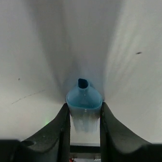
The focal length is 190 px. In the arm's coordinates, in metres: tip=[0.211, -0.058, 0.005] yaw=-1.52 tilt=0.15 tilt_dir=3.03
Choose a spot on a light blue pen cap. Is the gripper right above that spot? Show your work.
Light blue pen cap: pixel (83, 97)
Spot straight below the gripper: (85, 106)
Gap right in the image ≈ 0.000 m
Gap up in the image ≈ 0.022 m
Image right, in the arm's axes = (cos(yaw), sin(yaw)) = (cos(-1.52), sin(-1.52)) = (0.051, -0.999)
Image up, in the arm's axes = (-sin(yaw), cos(yaw)) = (0.999, 0.051)
Move = gap right × image right + gap up × image up = 0.000 × (0.051, -0.999) + 0.022 × (0.999, 0.051) = (0.022, 0.001) m
New position = tip + move = (0.211, -0.058) + (0.022, 0.001) = (0.233, -0.057) m
Length of the move = √(0.022² + 0.001²) = 0.022 m
Lined up (within 0.02 m)? 0.022 ≥ 0.02, so no
